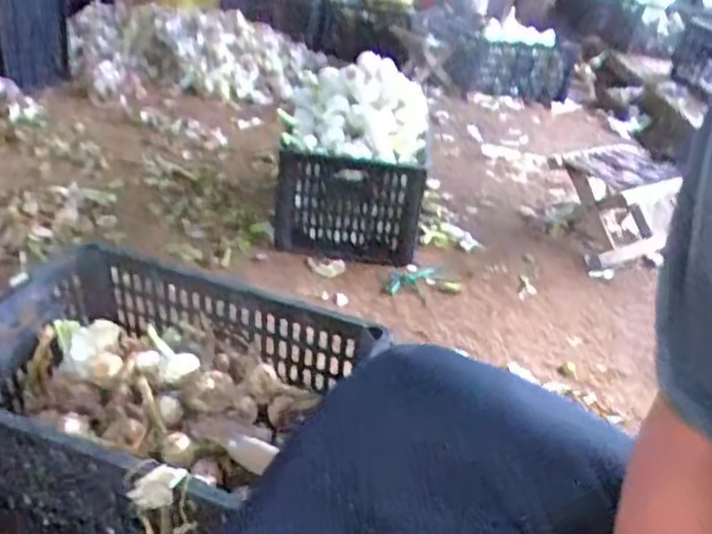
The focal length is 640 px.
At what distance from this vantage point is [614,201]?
1.418 m

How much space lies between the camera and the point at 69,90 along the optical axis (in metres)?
1.895

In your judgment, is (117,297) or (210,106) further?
(210,106)

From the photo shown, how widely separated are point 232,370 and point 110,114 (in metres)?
1.377

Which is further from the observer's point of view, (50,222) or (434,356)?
(50,222)

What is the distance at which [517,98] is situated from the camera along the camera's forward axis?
251.8 centimetres

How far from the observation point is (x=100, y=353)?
775mm

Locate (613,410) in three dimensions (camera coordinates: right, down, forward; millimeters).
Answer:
(428, 239, 1062)

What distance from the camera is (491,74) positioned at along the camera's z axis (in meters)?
2.636

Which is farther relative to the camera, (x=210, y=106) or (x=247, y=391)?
(x=210, y=106)

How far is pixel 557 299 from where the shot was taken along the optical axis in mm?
1315

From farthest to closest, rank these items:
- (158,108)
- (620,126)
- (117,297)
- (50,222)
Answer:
(620,126)
(158,108)
(50,222)
(117,297)

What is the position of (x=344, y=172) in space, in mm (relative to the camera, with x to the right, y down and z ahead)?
(-24, -191, 1297)

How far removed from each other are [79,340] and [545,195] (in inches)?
51.66

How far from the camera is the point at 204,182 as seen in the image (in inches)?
62.71

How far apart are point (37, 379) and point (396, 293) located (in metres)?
0.676

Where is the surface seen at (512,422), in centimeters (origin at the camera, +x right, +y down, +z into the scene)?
(11.2, 11.2, 45.8)

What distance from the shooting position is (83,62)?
197.5 centimetres

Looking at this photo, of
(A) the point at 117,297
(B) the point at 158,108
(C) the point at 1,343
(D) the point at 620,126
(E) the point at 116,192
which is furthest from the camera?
(D) the point at 620,126

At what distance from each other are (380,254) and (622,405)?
0.551 meters

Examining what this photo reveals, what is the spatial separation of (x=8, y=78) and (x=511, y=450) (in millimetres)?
1817

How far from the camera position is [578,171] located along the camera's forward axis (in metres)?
1.504

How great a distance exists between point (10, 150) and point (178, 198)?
0.508 meters
